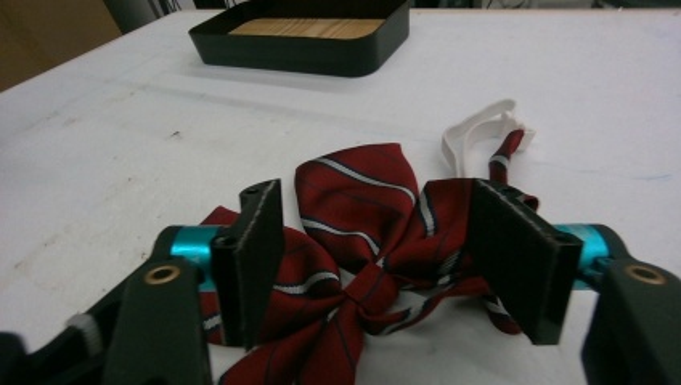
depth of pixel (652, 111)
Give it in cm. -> 18.8
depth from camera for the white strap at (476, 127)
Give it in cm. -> 19.3
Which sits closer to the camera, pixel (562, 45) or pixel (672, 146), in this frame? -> pixel (672, 146)
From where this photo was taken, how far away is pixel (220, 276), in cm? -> 6.9
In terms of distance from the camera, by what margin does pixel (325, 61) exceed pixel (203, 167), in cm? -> 5.8
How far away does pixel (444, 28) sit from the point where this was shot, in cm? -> 31.5
